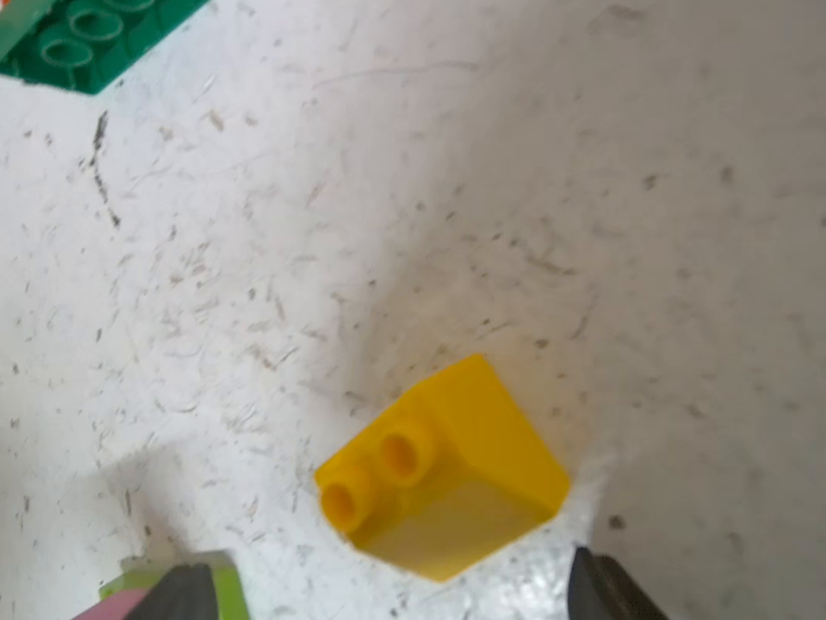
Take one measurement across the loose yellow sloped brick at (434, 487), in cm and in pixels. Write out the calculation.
Physical span: about 4.1 cm
Edge pixels: (353, 545), (527, 421)
Span in pixels = sqrt((527 - 353)^2 + (545 - 421)^2) = 214 px
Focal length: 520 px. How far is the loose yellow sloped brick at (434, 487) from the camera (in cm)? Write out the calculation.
Depth = focal length * physical span / span in pixels = 520 * 4.1 / 214 = 10.0 cm
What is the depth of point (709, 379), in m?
0.094
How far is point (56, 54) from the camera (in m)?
0.146
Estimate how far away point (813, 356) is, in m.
0.086
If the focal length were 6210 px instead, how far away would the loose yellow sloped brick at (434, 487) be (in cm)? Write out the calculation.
Depth = focal length * physical span / span in pixels = 6210 * 4.1 / 214 = 119.0 cm
